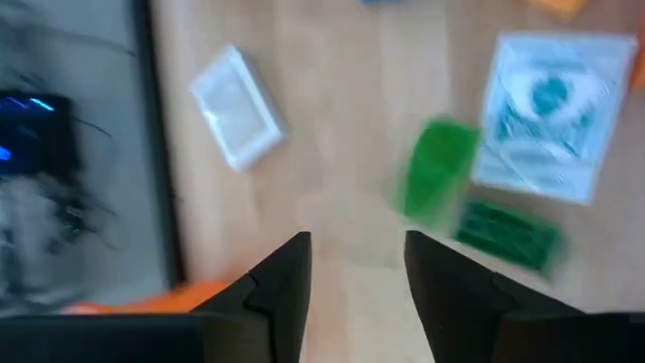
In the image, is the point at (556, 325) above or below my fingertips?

Below.

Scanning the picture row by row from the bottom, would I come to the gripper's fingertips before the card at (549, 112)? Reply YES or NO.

YES.

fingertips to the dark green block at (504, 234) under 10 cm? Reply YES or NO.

NO.

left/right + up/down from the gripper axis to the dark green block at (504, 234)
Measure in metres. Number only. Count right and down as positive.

(0.103, 0.044)

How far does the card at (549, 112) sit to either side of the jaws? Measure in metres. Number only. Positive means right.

0.121

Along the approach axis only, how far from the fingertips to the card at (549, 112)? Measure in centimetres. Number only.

9.6

